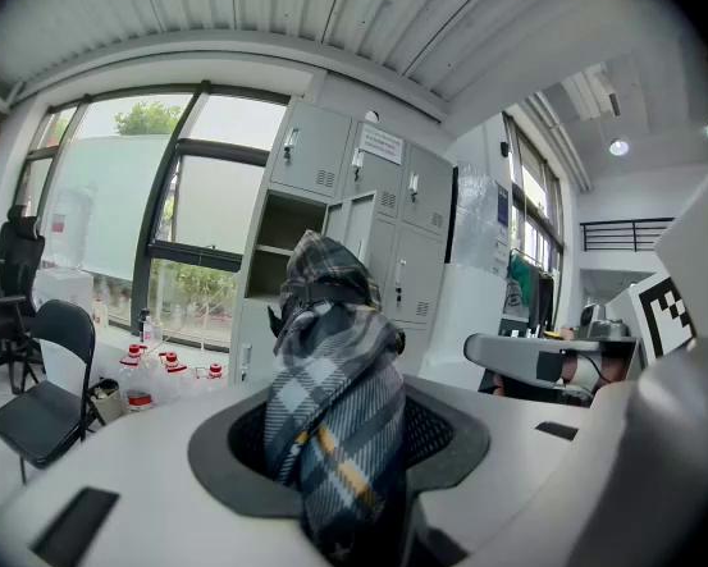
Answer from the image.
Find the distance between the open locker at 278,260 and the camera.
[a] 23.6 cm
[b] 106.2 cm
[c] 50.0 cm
b
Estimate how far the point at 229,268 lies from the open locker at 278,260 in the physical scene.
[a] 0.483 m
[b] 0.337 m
a
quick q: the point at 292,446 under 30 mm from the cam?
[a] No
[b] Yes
a
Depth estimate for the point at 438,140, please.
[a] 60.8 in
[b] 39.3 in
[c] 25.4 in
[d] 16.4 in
a
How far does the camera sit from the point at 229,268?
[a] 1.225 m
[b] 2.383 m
a
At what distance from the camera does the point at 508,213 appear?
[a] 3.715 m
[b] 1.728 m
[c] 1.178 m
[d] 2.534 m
b
